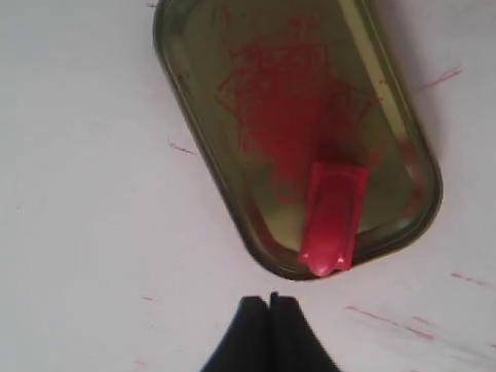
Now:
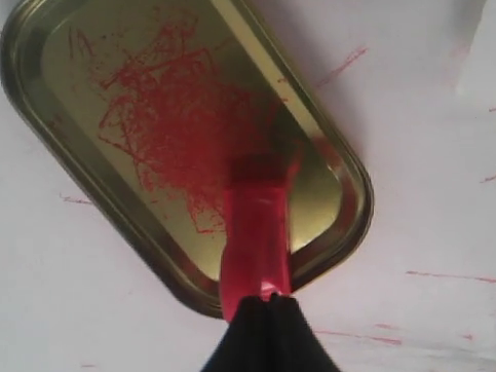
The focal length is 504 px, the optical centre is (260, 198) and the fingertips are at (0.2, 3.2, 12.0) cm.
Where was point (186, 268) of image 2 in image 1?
[258, 228]
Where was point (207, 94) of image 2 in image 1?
[316, 80]
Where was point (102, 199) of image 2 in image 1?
[205, 151]
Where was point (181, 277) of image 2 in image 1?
[252, 236]
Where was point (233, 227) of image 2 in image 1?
[315, 195]
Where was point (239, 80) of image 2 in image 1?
[346, 75]
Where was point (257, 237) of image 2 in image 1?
[336, 207]
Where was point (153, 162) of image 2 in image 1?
[254, 129]
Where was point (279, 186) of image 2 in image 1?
[361, 170]
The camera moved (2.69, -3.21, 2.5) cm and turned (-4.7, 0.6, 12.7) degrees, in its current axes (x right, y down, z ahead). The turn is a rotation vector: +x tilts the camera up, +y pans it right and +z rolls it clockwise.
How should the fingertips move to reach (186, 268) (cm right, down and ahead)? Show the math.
Same point in image 1: (258, 228)
Lens distortion: small
Without the rotation = (258, 228) rotated by (4.7, -0.6, -12.7) degrees = (255, 187)
Parallax in y = 187 - 268 = -81 px
Pixels from centre = 187 - 198 = -11 px
Depth = (focal length * move down - pixels from centre * move ahead) / parallax = (504 * (-3.21) - (-11) * 2.5) / (-81) = (-1617.84 - (-27.5)) / (-81) = -1590.34 / (-81) = 19.6 cm
Right of the camera = (x - centre x) * depth / focal length = (186 - 260) * 19.6 / 504 = -2.9 cm
Down from the camera = (y - centre y) * depth / focal length = (268 - 198) * 19.6 / 504 = 2.7 cm
From the fingertips = (right, down, depth) - fingertips = (-2.9, 2.7, 19.6) - (0.2, 3.2, 12.0) = (-3.1, -0.5, 7.6) cm
Is that point where the fingertips would close? no
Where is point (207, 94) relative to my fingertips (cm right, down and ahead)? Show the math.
Same point in image 1: (316, 80)
Lens distortion: small
Without the rotation = (316, 80) rotated by (4.7, -0.6, -12.7) degrees = (279, 27)
Parallax in x = 279 - 207 = 72 px
Pixels from centre = 279 - 260 = 19 px
Depth = (focal length * move right - pixels from centre * move ahead) / parallax = (504 * 2.69 - 19 * 2.5) / 72 = (1355.76 - 47.5) / 72 = 1308.26 / 72 = 18.2 cm
Right of the camera = (x - centre x) * depth / focal length = (207 - 260) * 18.2 / 504 = -1.9 cm
Down from the camera = (y - centre y) * depth / focal length = (94 - 198) * 18.2 / 504 = -3.8 cm
From the fingertips = (right, down, depth) - fingertips = (-1.9, -3.8, 18.2) - (0.2, 3.2, 12.0) = (-2.1, -7.0, 6.2) cm
Is that point where the fingertips would close? no
